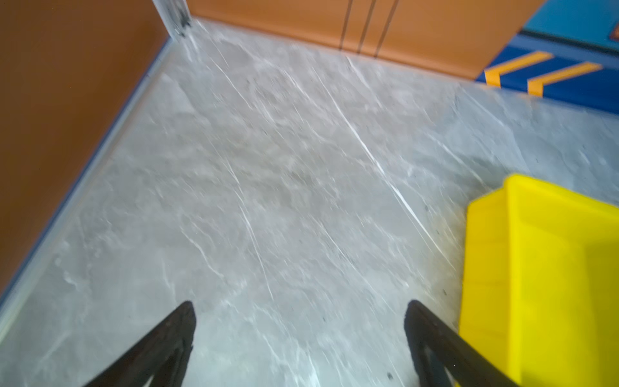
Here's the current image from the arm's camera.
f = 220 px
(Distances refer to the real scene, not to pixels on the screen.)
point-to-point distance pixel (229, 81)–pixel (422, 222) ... 37cm
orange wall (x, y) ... (67, 100)
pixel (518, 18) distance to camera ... 34cm
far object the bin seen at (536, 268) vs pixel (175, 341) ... the bin seen at (536, 268)
